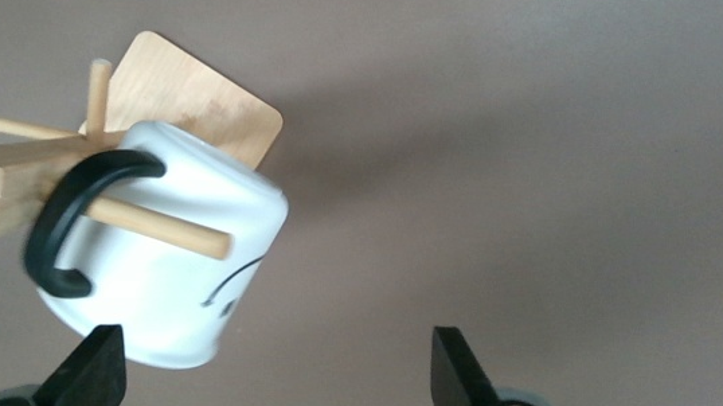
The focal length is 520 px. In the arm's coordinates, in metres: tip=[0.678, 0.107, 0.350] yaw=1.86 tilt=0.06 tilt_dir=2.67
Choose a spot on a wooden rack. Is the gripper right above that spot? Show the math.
Wooden rack: at (19, 180)
Going straight down, the gripper lands at: (287, 204)
Offset right in the picture ≈ -0.094 m
Offset up in the picture ≈ 0.054 m
Picture right, in the arm's axes = (cos(yaw), sin(yaw)) = (cos(1.86), sin(1.86)) = (-0.285, 0.958)
Picture up, in the arm's axes = (-sin(yaw), cos(yaw)) = (-0.958, -0.285)
Move = offset right × picture right + offset up × picture up = -0.094 × (-0.285, 0.958) + 0.054 × (-0.958, -0.285) = (-0.025, -0.105) m
New position = tip + move = (0.678, 0.107) + (-0.025, -0.105) = (0.653, 0.002) m
Distance to move = √((-0.025)² + (-0.105)²) = 0.108 m
Lined up (within 0.02 m)? 0.108 ≥ 0.02, so no
